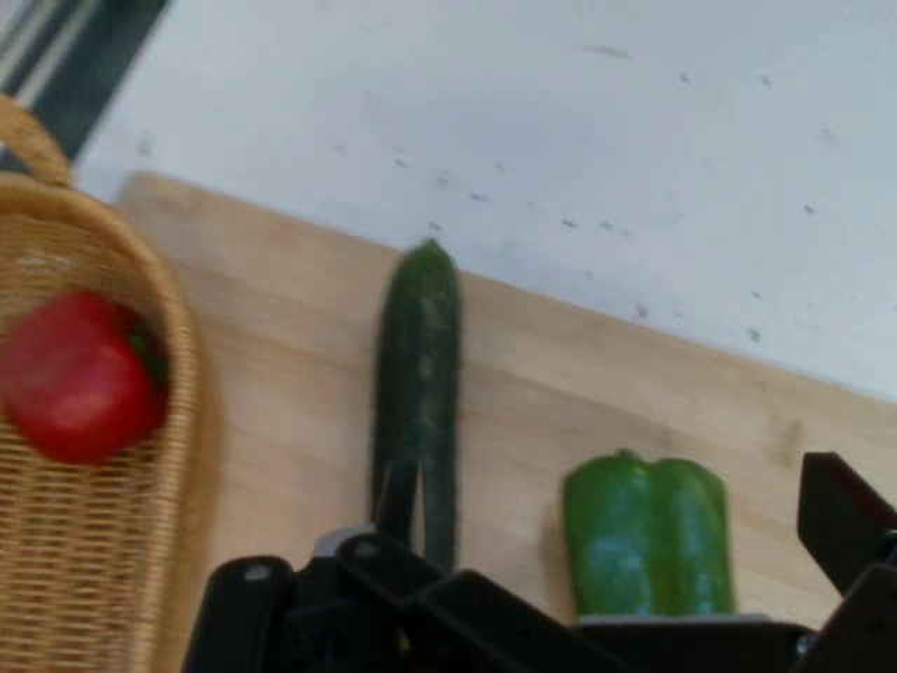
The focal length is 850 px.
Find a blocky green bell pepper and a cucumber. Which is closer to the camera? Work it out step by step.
Blocky green bell pepper: pixel (651, 533), depth ≈ 33.0 cm
Cucumber: pixel (416, 379), depth ≈ 37.4 cm
Depths: 33.0 < 37.4
Answer: blocky green bell pepper
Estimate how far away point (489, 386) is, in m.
0.419
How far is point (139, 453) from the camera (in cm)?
41.3
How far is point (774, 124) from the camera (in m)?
0.471
